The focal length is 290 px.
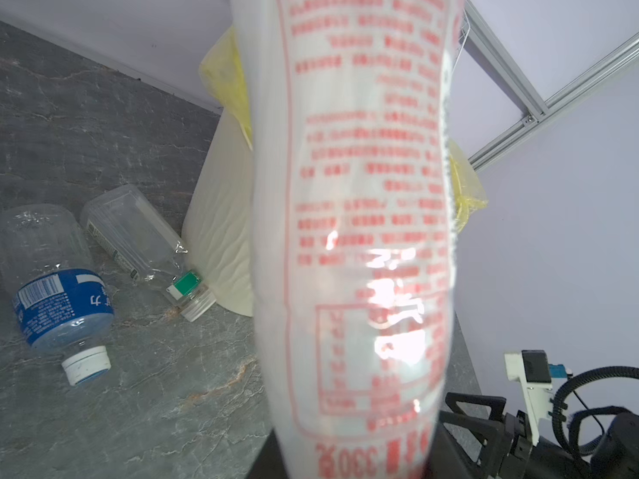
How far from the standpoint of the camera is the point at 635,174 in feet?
1.74

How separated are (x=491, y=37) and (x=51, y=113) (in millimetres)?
694

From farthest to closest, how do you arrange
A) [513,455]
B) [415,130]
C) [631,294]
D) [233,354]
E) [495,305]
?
[495,305] → [631,294] → [233,354] → [513,455] → [415,130]

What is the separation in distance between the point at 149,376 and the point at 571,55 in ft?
2.98

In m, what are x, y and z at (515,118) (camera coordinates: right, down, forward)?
(0.507, -0.294, 0.705)

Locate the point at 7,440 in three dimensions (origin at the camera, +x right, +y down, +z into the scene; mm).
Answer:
(-262, 159, 277)

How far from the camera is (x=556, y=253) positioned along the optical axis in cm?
61.7

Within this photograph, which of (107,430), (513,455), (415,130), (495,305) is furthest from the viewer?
(495,305)

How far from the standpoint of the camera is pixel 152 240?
1.170 ft

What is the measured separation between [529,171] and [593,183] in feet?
0.45

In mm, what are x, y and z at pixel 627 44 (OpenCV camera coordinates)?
(641, -381, 541)

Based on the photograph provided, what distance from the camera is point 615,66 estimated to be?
1.858 ft

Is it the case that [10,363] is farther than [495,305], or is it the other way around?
[495,305]

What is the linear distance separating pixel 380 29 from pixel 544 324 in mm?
785

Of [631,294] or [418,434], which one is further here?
[631,294]

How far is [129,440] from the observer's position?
1.032 feet

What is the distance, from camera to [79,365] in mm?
285

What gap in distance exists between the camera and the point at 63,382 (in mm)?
310

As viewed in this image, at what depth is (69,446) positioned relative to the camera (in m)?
0.29

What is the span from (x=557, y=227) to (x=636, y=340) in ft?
0.82

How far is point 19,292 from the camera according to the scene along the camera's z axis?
28.4 centimetres

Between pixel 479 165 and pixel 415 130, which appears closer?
pixel 415 130

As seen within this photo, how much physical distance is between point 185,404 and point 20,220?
23.4 cm
